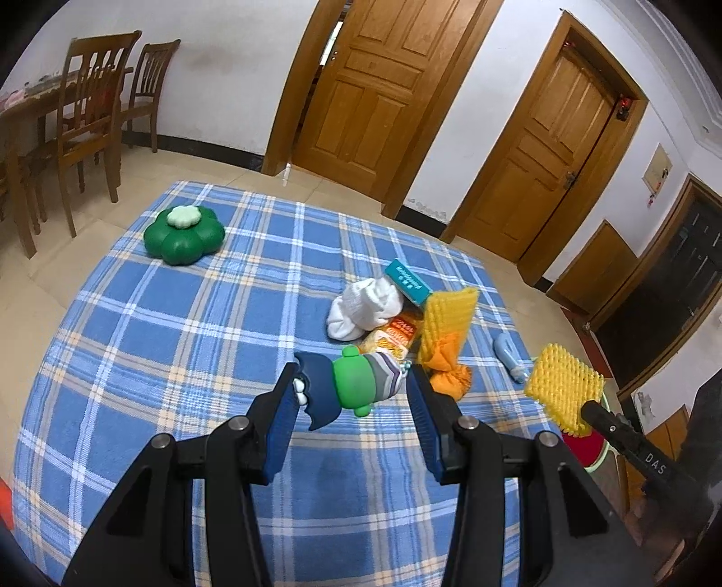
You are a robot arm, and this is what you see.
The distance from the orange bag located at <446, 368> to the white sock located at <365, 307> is 9.3 centimetres.
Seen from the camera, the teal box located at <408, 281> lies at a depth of 25.6 centimetres.
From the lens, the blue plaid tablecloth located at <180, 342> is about 19.4 centimetres away.
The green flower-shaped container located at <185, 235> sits 24.2 centimetres from the camera.
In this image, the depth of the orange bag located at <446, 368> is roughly 23.9 centimetres.
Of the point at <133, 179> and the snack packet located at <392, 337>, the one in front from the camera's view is the snack packet located at <392, 337>.
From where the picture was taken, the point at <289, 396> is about 9.5 centimetres away.
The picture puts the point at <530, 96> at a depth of 113.0 centimetres.
